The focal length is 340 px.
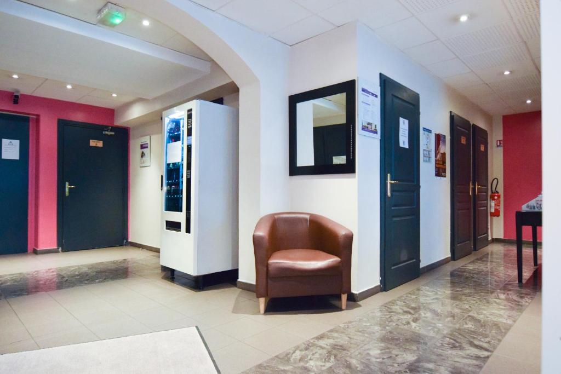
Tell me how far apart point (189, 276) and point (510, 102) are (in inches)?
255

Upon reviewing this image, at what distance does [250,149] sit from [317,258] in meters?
1.45

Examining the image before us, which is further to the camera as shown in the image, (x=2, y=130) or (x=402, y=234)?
(x=2, y=130)

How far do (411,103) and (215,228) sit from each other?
2812mm

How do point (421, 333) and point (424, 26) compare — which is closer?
point (421, 333)

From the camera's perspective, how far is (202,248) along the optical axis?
3.74 meters

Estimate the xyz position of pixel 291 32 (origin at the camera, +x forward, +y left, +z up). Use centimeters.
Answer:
(359, -12, 165)

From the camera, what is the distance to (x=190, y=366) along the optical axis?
1960 mm

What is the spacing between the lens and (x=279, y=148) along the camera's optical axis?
3781mm

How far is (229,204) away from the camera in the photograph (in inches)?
158

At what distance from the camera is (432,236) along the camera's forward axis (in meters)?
4.73

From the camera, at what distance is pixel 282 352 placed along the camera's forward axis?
2150mm

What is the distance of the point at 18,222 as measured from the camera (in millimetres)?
5883

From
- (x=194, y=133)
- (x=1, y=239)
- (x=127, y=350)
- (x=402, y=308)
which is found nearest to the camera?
(x=127, y=350)

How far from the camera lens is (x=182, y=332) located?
2.48 m

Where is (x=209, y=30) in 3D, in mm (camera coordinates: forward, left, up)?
(3172, 674, 1477)

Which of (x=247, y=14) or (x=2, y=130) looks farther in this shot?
(x=2, y=130)

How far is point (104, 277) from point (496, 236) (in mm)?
7556

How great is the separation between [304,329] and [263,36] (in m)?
2.95

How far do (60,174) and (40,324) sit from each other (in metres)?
4.29

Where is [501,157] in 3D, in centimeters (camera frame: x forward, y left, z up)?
(729, -478, 64)

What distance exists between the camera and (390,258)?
3658 mm

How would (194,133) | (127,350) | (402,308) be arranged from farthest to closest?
(194,133)
(402,308)
(127,350)
